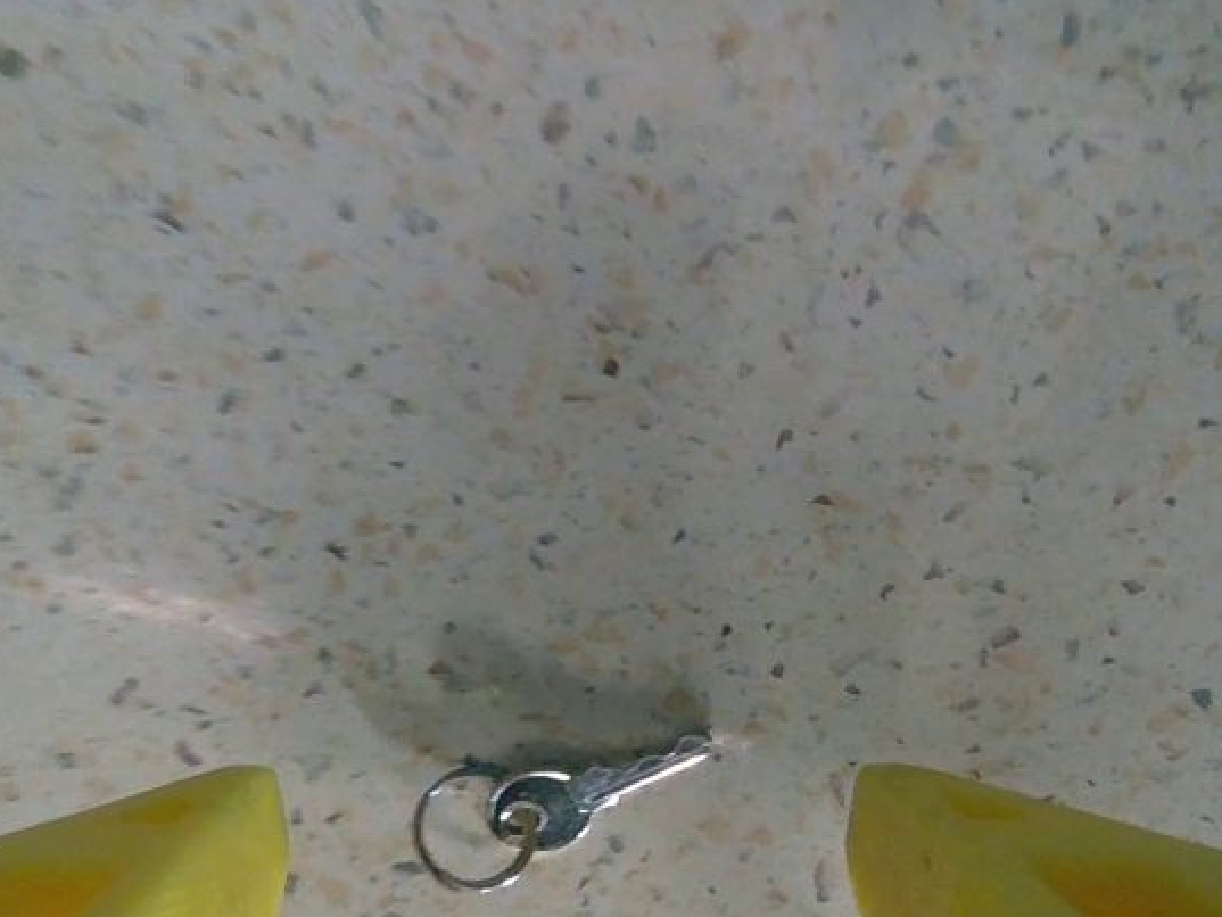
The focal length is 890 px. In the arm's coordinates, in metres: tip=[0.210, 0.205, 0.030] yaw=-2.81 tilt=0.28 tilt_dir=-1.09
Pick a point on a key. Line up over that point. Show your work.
Key: at (560, 799)
Spot straight below the gripper: (571, 720)
Gap right in the image ≈ -0.001 m
Gap up in the image ≈ -0.011 m
Image right, in the arm's axes = (cos(yaw), sin(yaw)) = (cos(-2.81), sin(-2.81)) = (-0.946, -0.326)
Image up, in the arm's axes = (-sin(yaw), cos(yaw)) = (0.326, -0.946)
Move = gap right · image right + gap up · image up = -0.001 · (-0.946, -0.326) + (-0.011) · (0.326, -0.946) = (-0.003, 0.011) m
New position = tip + move = (0.210, 0.205) + (-0.003, 0.011) = (0.207, 0.216) m
Length of the move = √((-0.003)² + 0.011²) = 0.011 m
Lined up already (within 0.02 m)? 0.011 < 0.02, so yes
